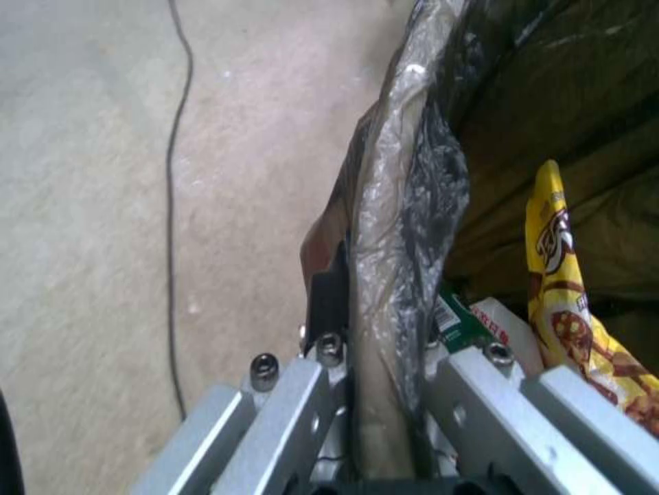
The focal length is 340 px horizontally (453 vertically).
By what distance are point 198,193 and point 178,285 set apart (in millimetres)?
150

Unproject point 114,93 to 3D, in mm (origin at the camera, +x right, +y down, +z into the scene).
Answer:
(-459, -257, 711)

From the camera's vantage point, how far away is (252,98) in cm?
75.2

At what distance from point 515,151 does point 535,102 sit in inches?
1.00

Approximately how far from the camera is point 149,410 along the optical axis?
45.4 cm

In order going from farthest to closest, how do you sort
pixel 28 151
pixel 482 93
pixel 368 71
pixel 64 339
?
pixel 368 71 > pixel 28 151 > pixel 64 339 > pixel 482 93

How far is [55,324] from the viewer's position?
49.0 cm

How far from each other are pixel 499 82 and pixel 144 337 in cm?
51.3

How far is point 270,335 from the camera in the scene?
51.4 cm

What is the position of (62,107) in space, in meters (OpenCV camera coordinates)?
(-0.543, -0.223, 0.674)

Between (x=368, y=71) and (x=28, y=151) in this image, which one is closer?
(x=28, y=151)

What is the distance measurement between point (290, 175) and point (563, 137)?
51.4 centimetres

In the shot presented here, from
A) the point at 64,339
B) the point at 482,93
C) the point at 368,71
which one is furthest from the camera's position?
the point at 368,71

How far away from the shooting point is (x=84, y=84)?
0.708 metres

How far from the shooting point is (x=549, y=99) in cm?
18.3

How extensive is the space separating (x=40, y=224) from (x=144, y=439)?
351 mm

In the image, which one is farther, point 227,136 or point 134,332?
point 227,136

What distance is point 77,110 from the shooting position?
675mm

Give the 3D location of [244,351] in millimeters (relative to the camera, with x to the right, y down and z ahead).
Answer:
(-126, 111, 501)

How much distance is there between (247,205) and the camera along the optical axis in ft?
2.041

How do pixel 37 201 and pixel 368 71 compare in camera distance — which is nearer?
pixel 37 201

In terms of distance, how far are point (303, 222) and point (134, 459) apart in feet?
1.177

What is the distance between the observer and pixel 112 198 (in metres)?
0.602
